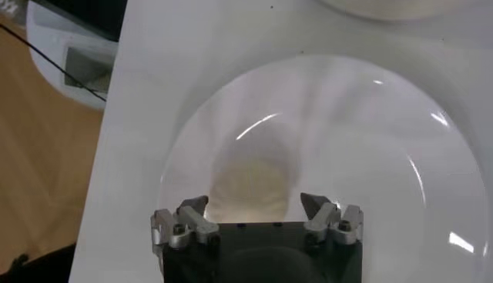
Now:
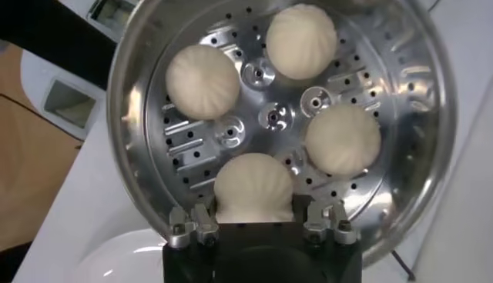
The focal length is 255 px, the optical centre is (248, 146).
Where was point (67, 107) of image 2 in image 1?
[88, 81]
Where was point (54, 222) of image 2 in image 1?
[118, 112]
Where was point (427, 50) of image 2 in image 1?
out of view
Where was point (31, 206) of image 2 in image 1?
[79, 203]
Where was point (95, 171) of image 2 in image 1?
[158, 25]
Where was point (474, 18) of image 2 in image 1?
out of view
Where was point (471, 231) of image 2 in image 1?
out of view
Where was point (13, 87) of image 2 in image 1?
[29, 82]
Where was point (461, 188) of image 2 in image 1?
out of view
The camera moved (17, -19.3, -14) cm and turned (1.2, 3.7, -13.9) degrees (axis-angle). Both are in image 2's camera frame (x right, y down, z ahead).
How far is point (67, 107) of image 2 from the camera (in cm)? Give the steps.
Same point in image 1: (88, 81)
Lens distortion: small
Corrected for the turn = (88, 81) rotated by (-1.2, -3.7, 13.9) degrees = (86, 44)
Shift in y = 44 − 107 = -63 px
Pixels from centre = 44 − 146 = -102 px
Depth = (focal length × move down − pixels from centre × move ahead) / shift = (255 × (-19.3) − (-102) × (-14)) / (-63) = (-4921.5 − 1428) / (-63) = -6349.5 / (-63) = 100.8 cm
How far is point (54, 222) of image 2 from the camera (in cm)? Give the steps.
Same point in image 1: (118, 112)
Lens distortion: small
Corrected for the turn = (118, 112) rotated by (-1.2, -3.7, 13.9) degrees = (109, 83)
Shift in y = 83 − 222 = -139 px
Pixels from centre = 83 − 146 = -63 px
Depth = (focal length × move down − pixels from centre × move ahead) / shift = (255 × (-19.3) − (-63) × (-14)) / (-139) = (-4921.5 − 882) / (-139) = -5803.5 / (-139) = 41.8 cm
